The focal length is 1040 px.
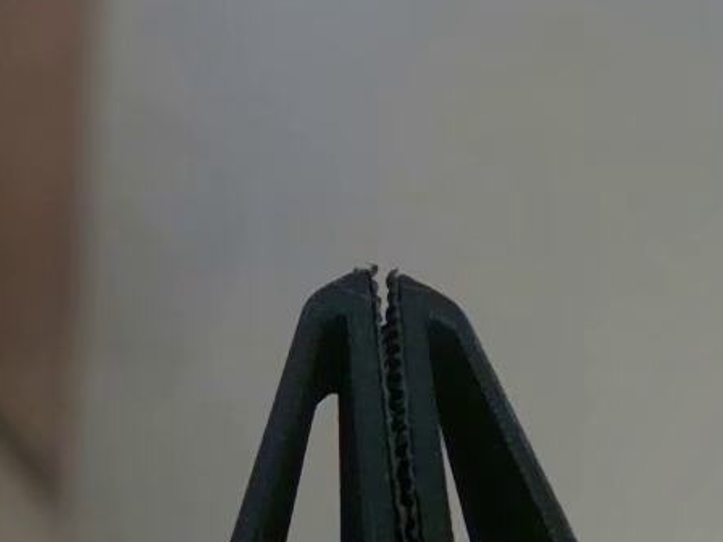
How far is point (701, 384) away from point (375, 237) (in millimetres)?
190

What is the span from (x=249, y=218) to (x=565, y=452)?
0.773ft

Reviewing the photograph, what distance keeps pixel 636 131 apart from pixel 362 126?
153mm

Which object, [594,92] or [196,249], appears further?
[196,249]

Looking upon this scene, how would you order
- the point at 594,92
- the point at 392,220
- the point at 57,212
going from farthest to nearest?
the point at 57,212 > the point at 392,220 > the point at 594,92

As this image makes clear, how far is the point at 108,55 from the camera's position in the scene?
0.67m

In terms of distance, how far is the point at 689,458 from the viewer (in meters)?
0.50

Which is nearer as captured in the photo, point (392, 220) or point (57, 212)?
point (392, 220)

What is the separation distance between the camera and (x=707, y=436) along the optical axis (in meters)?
0.49

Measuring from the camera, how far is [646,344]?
48.9 cm

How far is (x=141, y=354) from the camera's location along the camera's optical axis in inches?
30.99

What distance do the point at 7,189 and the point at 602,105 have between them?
59.1 cm

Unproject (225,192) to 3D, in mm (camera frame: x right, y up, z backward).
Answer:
(-85, 48, -647)

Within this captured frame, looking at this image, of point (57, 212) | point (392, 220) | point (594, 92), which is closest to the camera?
point (594, 92)

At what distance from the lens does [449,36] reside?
0.50 metres

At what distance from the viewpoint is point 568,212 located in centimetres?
48.9

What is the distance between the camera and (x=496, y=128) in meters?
0.50

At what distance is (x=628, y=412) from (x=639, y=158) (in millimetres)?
130

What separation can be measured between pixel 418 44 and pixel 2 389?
69.7 centimetres

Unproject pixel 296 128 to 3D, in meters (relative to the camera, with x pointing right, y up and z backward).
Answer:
(-0.037, 0.078, -0.583)

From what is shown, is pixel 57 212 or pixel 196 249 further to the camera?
pixel 57 212

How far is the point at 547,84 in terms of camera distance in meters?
0.47

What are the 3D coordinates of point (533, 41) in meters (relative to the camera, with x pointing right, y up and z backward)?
(0.073, 0.099, -0.468)
